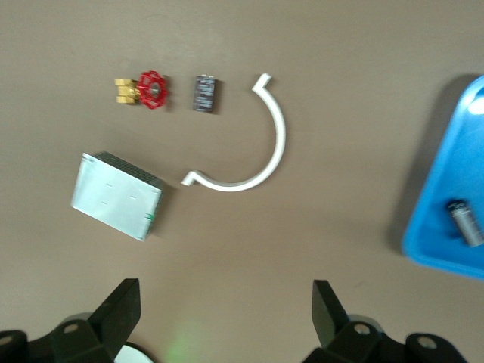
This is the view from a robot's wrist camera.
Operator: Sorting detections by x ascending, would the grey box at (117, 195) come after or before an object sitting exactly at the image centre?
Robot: Before.
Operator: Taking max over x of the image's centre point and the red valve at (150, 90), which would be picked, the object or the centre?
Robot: The centre.
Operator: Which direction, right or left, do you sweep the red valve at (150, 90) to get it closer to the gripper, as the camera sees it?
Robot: Right.
